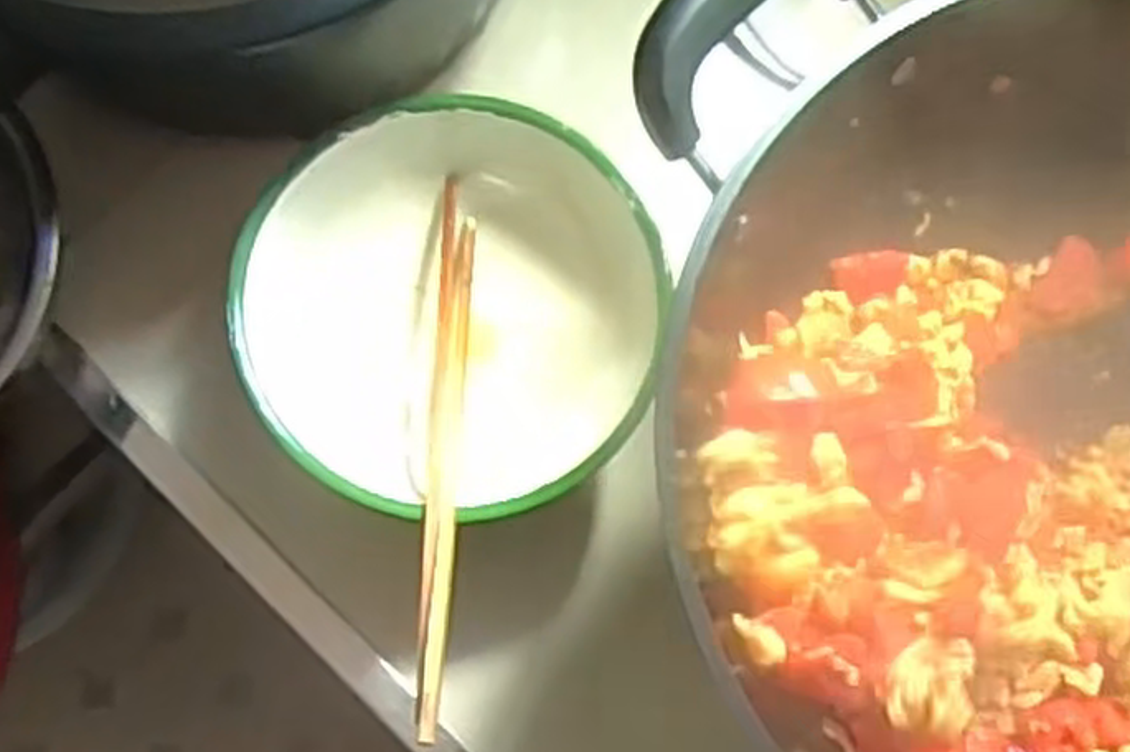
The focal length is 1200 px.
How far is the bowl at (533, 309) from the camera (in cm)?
55.3
